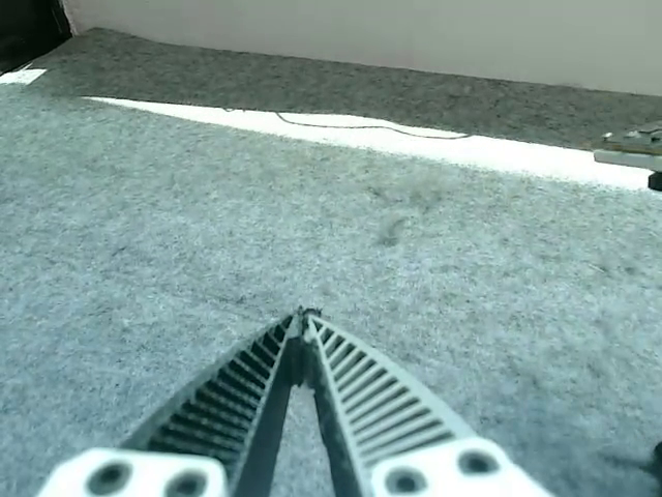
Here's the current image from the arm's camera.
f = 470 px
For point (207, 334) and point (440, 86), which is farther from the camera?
point (440, 86)
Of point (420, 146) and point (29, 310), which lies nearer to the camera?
point (29, 310)
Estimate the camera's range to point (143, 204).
316 mm
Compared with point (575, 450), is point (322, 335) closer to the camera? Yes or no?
yes
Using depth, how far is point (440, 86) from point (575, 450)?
316 mm
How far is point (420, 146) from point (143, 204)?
203 mm
